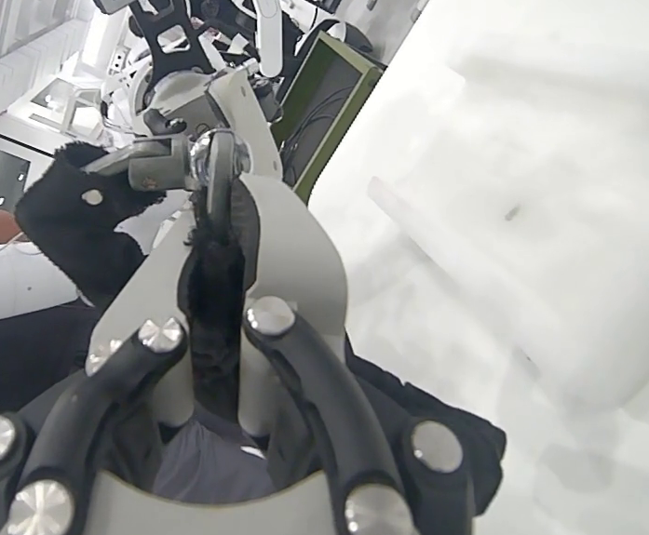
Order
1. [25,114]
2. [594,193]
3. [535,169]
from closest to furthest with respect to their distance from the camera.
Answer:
[594,193] < [535,169] < [25,114]

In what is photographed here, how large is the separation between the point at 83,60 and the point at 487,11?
20.003ft

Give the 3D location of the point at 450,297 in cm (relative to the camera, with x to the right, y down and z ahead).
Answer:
(9.3, 2.2, 37.5)

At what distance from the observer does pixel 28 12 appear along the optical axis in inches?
184.17

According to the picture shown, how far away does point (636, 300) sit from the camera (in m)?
0.227

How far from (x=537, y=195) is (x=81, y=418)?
12.51 inches

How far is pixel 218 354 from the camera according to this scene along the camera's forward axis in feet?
0.386

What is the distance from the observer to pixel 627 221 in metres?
0.270

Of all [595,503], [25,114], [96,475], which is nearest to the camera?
[96,475]

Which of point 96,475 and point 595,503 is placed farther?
point 595,503

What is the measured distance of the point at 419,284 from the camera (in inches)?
16.07

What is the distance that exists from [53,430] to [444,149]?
40.3 centimetres

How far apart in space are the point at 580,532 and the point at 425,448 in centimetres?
23.1

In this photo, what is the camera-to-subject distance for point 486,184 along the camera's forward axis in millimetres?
363

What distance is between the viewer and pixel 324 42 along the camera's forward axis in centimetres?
88.8

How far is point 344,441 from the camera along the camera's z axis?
0.073 metres

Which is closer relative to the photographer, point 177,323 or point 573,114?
point 177,323

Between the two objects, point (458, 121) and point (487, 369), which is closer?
point (487, 369)

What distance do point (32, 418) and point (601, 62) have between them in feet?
1.070

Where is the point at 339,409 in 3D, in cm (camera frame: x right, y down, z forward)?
(0.2, 2.3, 7.6)

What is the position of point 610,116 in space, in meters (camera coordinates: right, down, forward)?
(0.170, -0.091, 0.297)

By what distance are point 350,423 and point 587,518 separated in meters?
0.240

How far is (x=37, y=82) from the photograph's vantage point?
15.918ft
